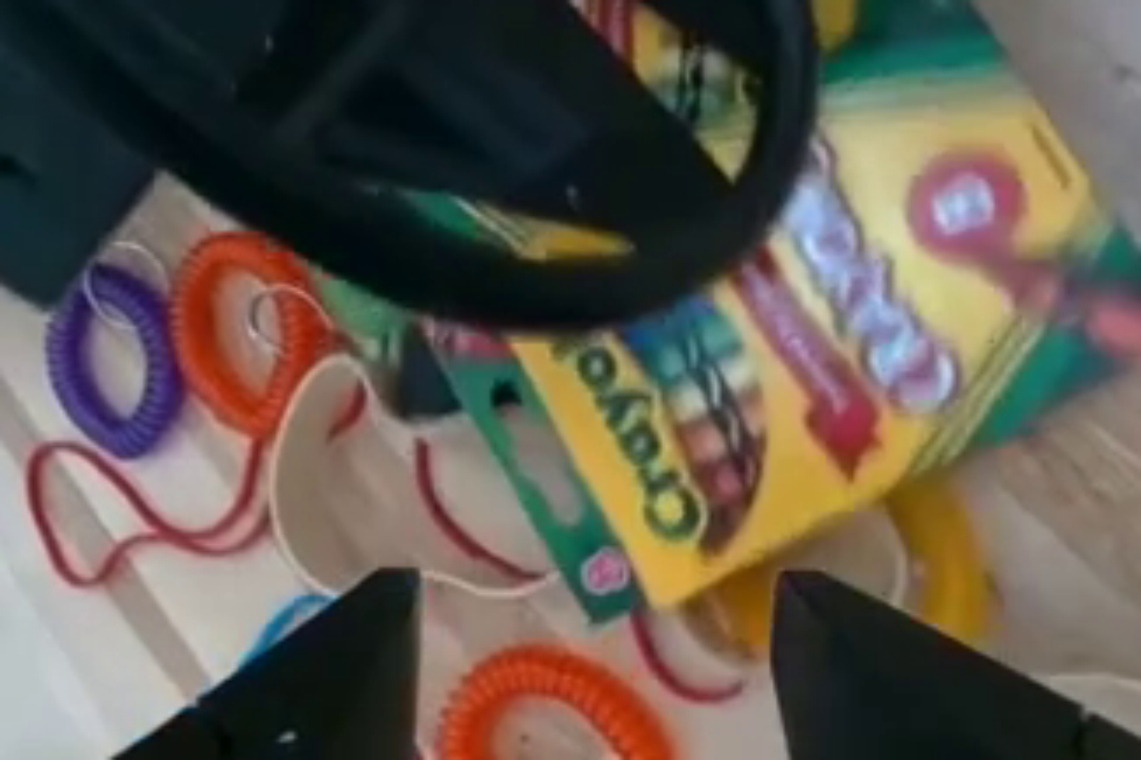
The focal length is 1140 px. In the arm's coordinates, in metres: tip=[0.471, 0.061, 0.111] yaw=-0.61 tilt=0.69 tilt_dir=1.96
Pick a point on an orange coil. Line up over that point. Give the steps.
Orange coil: at (215, 383)
Spot straight below the gripper: (912, 517)
Error right in the picture ≈ -0.169 m
Error up in the picture ≈ 0.025 m
Picture right, in the arm's axes = (cos(yaw), sin(yaw)) = (cos(-0.61), sin(-0.61)) = (0.820, -0.573)
Picture up, in the arm's axes = (-sin(yaw), cos(yaw)) = (0.573, 0.820)
Move = error right × picture right + error up × picture up = -0.169 × (0.820, -0.573) + 0.025 × (0.573, 0.820) = (-0.124, 0.117) m
Target = tip + move = (0.471, 0.061) + (-0.124, 0.117) = (0.347, 0.178) m
Distance to move = √((-0.124)² + 0.117²) = 0.170 m
Already lined up (within 0.02 m)? 0.170 ≥ 0.02, so no
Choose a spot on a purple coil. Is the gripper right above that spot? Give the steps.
Purple coil: at (127, 432)
Spot straight below the gripper: (912, 517)
Error right in the picture ≈ -0.206 m
Error up in the picture ≈ 0.011 m
Picture right, in the arm's axes = (cos(yaw), sin(yaw)) = (cos(-0.61), sin(-0.61)) = (0.820, -0.573)
Picture up, in the arm's axes = (-sin(yaw), cos(yaw)) = (0.573, 0.820)
Move = error right × picture right + error up × picture up = -0.206 × (0.820, -0.573) + 0.011 × (0.573, 0.820) = (-0.163, 0.127) m
Target = tip + move = (0.471, 0.061) + (-0.163, 0.127) = (0.308, 0.188) m
Distance to move = √((-0.163)² + 0.127²) = 0.207 m
Lined up (within 0.02 m)? 0.207 ≥ 0.02, so no
